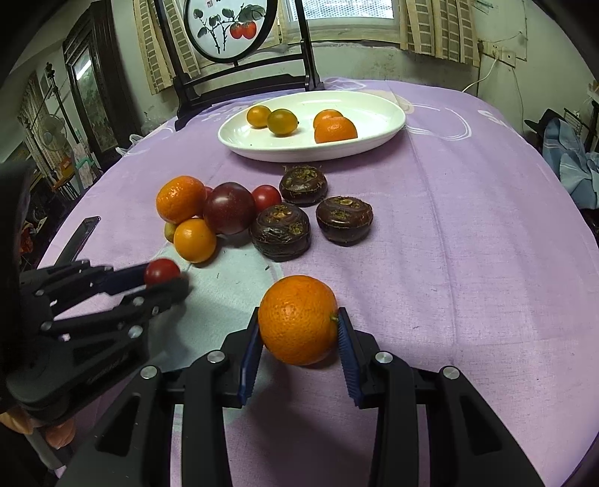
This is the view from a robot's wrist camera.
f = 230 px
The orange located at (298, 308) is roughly 3.6cm across.
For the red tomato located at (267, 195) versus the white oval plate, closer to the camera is the red tomato.
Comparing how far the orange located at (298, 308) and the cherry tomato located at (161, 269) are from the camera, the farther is the cherry tomato.
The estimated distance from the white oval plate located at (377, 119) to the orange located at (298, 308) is 30.9cm.
